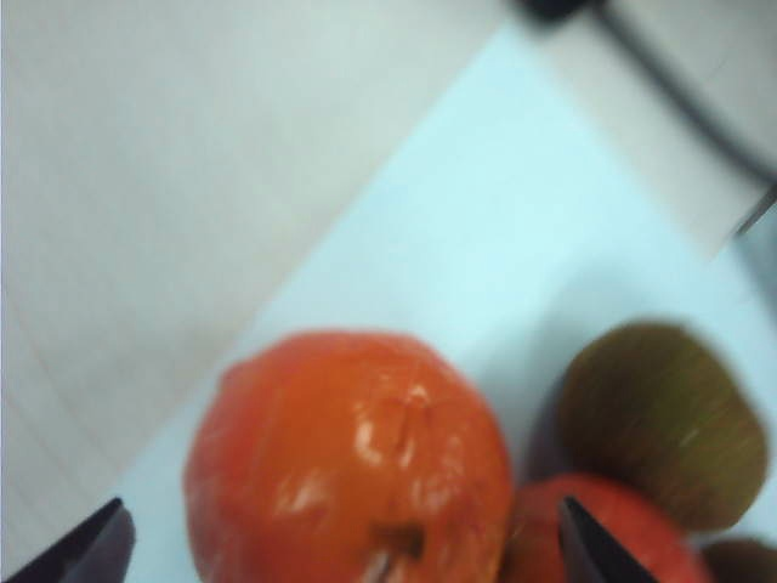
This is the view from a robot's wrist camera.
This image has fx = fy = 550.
Would the tool's pointing direction hit within 2cm of the white paper sheet at [505, 239]? Nope
How far must the end effector move forward until its tips are level with the white paper sheet at [505, 239], in cm? 11.9
